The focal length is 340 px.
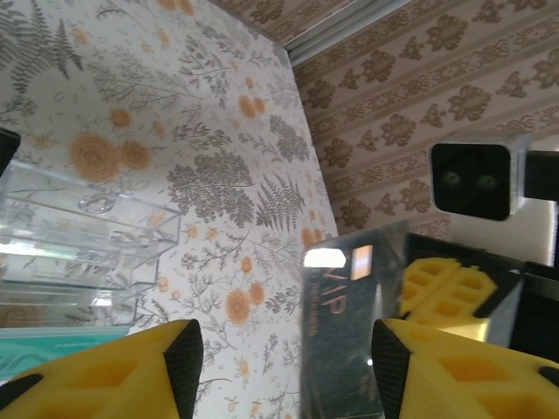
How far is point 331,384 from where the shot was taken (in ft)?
0.390

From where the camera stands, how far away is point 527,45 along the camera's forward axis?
0.568 meters

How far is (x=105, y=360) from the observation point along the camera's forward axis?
0.229 ft

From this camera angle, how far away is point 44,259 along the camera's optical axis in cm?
24.5

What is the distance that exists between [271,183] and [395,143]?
1.021 feet

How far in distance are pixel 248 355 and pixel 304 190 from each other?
0.316 metres

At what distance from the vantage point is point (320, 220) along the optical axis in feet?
2.114

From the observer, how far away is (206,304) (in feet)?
1.184

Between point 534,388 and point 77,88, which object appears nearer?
point 534,388

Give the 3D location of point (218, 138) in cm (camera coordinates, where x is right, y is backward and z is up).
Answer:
(-8.5, -45.3, 9.6)

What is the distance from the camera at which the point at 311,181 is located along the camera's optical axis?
65.7 cm

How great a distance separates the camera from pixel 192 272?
356 millimetres

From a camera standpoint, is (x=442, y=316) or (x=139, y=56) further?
(x=139, y=56)

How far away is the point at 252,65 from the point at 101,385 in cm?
59.2

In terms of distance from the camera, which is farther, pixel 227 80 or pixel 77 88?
pixel 227 80

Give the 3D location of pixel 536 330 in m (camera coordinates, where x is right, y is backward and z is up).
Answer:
(0.120, -0.159, -0.057)

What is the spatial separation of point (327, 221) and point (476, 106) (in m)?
0.343
